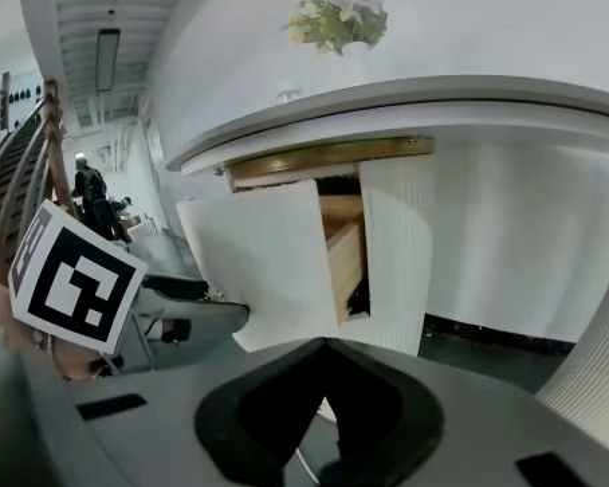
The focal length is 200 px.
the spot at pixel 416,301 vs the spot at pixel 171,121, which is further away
The spot at pixel 171,121 is further away.

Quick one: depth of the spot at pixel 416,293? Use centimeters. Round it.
Maybe 32 cm.

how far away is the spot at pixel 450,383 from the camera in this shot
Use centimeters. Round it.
Its depth is about 5 cm.

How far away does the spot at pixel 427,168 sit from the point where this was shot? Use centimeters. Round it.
It's about 24 cm away.

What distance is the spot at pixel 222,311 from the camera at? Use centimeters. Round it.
About 17 cm from the camera.

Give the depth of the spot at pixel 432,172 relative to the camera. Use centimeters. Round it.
Around 26 cm.

